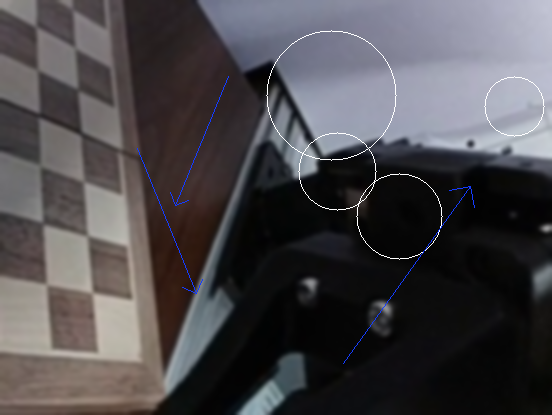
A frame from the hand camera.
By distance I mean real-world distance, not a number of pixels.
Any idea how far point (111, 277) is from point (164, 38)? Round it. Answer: My estimate is 26cm.
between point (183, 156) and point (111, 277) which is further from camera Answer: That would be point (183, 156).
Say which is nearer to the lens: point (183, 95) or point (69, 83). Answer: Point (69, 83) sits closer.
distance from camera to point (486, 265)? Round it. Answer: It's about 12cm away.
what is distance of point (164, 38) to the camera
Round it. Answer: Maybe 51cm.
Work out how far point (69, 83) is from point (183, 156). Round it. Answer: About 15cm, straight-line.
